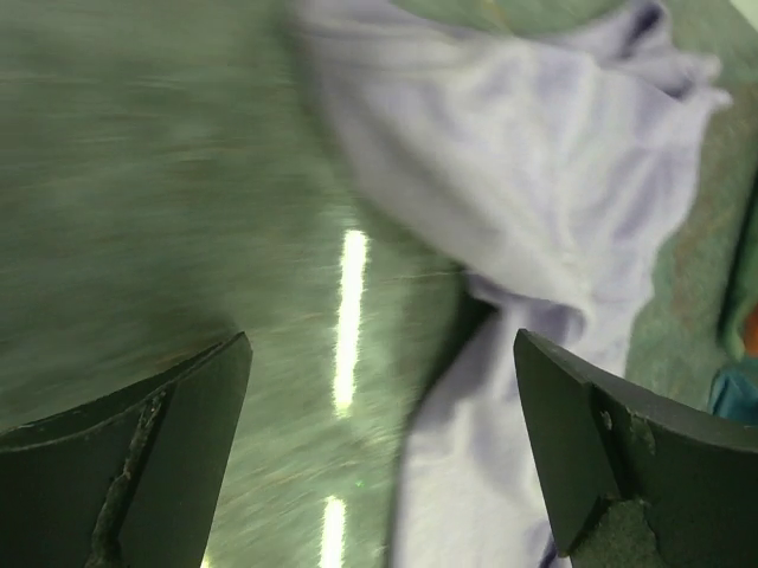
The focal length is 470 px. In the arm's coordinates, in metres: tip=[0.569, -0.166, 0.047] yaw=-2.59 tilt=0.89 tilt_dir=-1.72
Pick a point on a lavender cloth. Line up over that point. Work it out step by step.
Lavender cloth: pixel (538, 159)
Going straight down, the gripper lands at: (329, 320)
Offset right in the picture ≈ 0.091 m
Offset up in the picture ≈ 0.059 m
Picture right, in the arm's axes = (cos(yaw), sin(yaw)) = (cos(-2.59), sin(-2.59)) = (-0.852, -0.524)
Picture up, in the arm's axes = (-sin(yaw), cos(yaw)) = (0.524, -0.852)
Move = offset right × picture right + offset up × picture up = 0.091 × (-0.852, -0.524) + 0.059 × (0.524, -0.852) = (-0.047, -0.098) m
Target = tip + move = (0.569, -0.166) + (-0.047, -0.098) = (0.522, -0.264) m
Length of the move = √((-0.047)² + (-0.098)²) = 0.109 m
Lined up before moving (within 0.02 m)? 0.109 ≥ 0.02, so no
